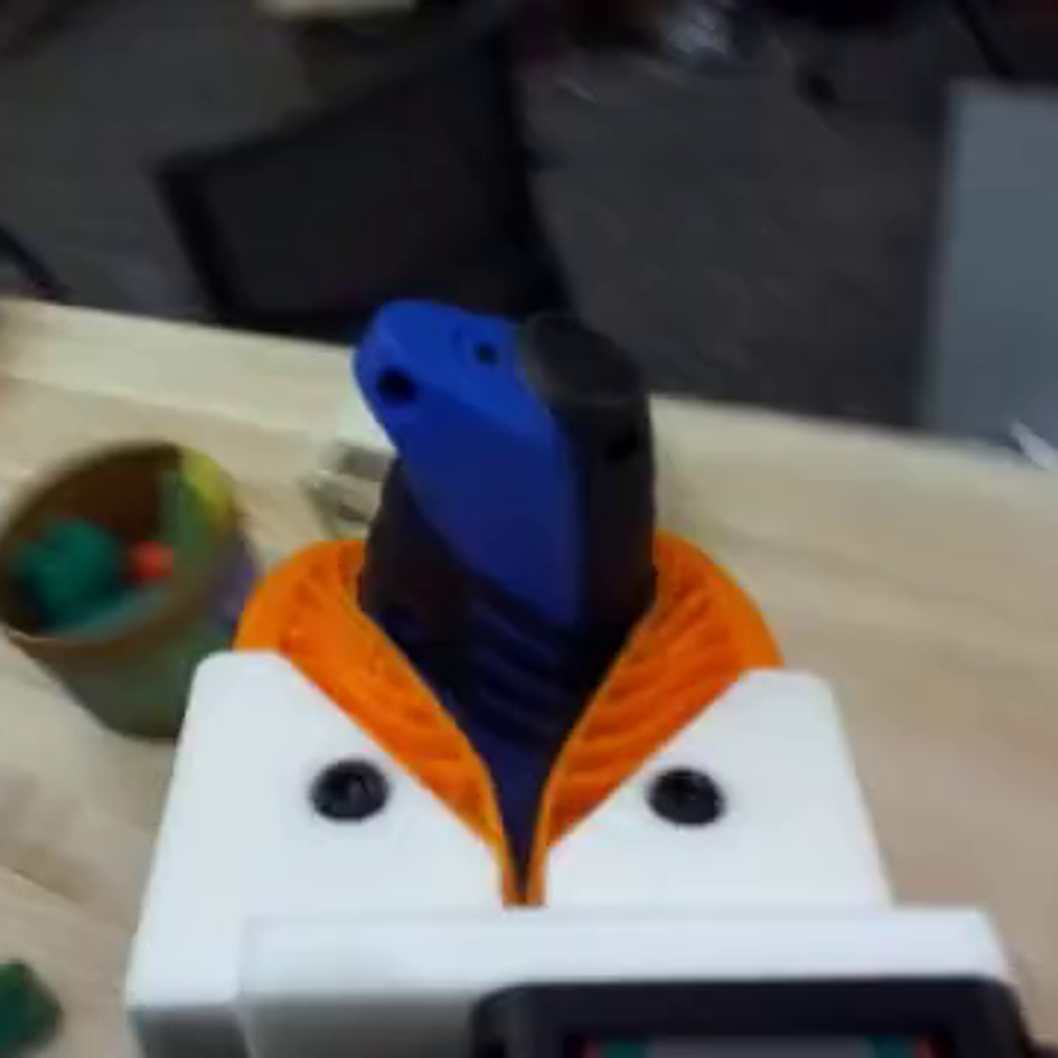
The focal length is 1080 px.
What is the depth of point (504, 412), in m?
0.162
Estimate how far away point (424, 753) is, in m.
0.137
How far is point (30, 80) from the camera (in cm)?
420.3
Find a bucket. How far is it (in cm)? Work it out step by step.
Pixel: (121, 659)
Edges: (48, 671), (224, 477)
Apparent size = √((224 − 48)² + (671 − 477)²) = 262 px
Real size ≈ 13.2 cm
Depth = focal length × real size ÷ apparent size = 1080 × 13.2 ÷ 262 = 54.4 cm
